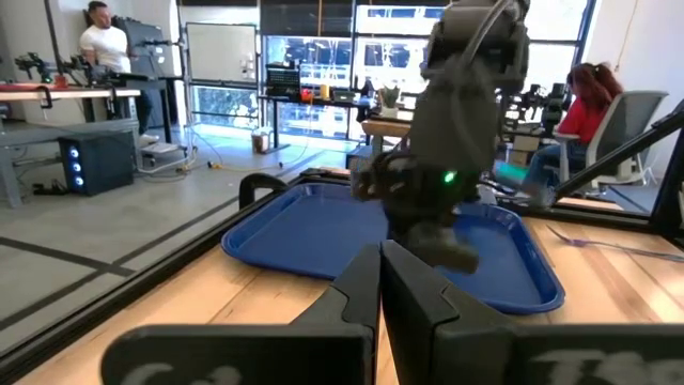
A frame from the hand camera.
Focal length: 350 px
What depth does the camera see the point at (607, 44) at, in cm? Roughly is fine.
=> 349 cm.
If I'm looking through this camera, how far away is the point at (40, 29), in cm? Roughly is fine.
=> 320 cm.
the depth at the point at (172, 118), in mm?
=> 3886 mm.
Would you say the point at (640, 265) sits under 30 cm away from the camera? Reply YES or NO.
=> NO.
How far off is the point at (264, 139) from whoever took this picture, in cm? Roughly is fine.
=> 401 cm.
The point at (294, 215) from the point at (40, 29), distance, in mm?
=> 4083 mm.
